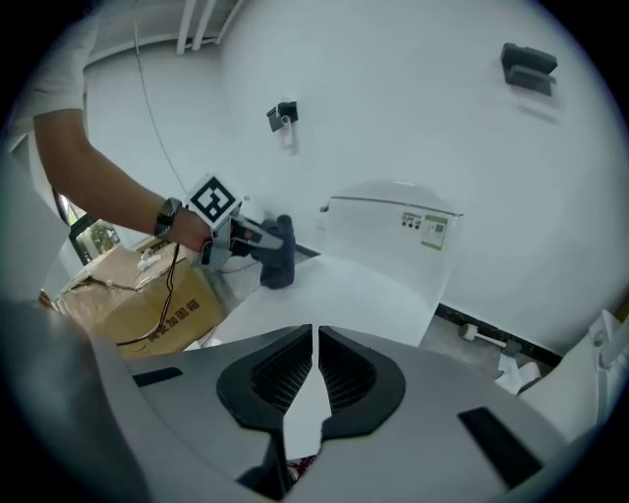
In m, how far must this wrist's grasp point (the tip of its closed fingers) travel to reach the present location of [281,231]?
0.215

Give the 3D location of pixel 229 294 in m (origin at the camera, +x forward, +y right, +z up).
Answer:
(1.002, -0.653, -0.296)

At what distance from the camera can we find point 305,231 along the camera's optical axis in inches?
45.83

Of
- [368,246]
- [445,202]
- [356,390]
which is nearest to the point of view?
[356,390]

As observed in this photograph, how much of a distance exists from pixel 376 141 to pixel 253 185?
1284mm

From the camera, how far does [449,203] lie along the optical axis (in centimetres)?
23.4

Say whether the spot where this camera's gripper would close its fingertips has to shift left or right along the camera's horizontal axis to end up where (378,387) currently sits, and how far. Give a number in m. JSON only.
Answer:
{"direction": "right", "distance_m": 0.031}

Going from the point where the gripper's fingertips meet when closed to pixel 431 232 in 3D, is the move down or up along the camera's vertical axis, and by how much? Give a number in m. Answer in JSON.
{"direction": "up", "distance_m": 0.103}

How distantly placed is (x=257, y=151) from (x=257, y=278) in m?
1.078

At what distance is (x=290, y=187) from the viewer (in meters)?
1.019

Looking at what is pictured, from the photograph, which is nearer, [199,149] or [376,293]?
[376,293]

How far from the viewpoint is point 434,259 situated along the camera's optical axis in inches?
11.29

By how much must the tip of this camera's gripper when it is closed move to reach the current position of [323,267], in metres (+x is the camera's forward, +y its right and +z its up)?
(0.324, 0.028, 0.015)

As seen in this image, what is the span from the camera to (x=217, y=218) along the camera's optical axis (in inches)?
7.91

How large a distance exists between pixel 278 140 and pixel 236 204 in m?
0.974

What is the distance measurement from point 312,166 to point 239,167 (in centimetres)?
110.3

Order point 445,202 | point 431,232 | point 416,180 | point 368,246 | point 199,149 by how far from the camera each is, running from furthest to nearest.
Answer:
point 199,149 → point 416,180 → point 368,246 → point 431,232 → point 445,202

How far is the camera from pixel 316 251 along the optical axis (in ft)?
3.872

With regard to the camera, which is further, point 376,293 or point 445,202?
point 376,293

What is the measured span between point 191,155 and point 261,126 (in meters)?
0.853

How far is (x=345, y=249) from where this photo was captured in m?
0.473

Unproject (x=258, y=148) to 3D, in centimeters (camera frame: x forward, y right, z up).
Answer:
(104.1, -48.1, 88.8)

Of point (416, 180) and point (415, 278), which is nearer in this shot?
point (415, 278)

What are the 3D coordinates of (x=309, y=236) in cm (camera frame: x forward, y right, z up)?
(115.6, -5.9, 14.6)

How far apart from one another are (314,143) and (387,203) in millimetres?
632

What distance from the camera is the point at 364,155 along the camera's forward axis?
22.49 inches

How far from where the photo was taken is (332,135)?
2.006 ft
